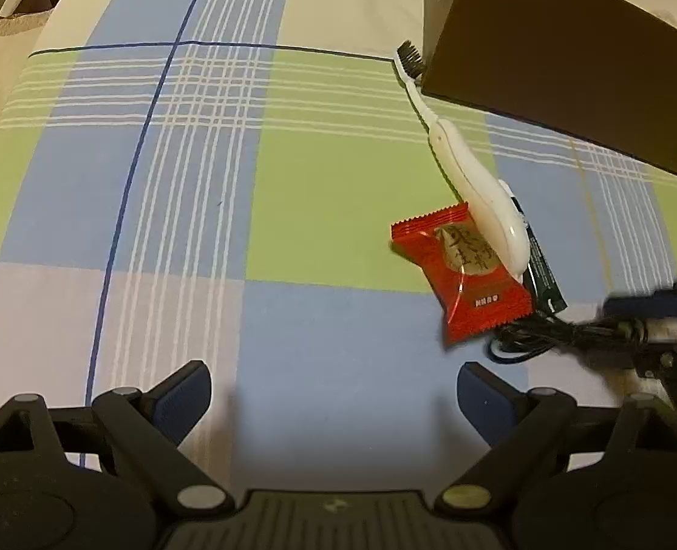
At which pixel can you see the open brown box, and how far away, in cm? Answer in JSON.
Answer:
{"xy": [586, 72], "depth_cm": 23.1}

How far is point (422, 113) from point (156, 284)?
18.6 cm

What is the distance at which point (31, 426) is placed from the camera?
0.241 ft

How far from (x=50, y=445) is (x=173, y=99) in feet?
0.79

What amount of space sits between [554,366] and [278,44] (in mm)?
268

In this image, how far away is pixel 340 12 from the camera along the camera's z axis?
0.994 ft

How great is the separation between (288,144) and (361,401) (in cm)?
14.8

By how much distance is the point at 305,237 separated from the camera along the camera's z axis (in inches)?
9.15

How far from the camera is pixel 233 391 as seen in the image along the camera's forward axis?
7.83 inches

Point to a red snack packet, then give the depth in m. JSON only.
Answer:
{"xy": [464, 278], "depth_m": 0.199}

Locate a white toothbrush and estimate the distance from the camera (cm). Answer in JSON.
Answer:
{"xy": [476, 181], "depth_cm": 23.6}

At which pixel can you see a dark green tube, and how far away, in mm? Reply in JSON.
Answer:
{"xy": [543, 266], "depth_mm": 231}

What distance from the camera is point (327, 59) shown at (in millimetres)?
282

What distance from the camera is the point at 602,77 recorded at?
23.1 cm

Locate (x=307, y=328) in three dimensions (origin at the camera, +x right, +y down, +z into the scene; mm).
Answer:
(-15, 26, 215)

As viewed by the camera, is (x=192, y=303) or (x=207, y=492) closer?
(x=207, y=492)

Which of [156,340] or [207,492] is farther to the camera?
[156,340]

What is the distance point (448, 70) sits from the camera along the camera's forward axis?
0.843 feet

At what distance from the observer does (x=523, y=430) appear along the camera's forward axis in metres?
0.08

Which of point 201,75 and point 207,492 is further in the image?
point 201,75

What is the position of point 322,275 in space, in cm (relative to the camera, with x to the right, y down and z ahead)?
(-0.8, 0.0, 22.5)

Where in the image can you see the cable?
(543, 336)
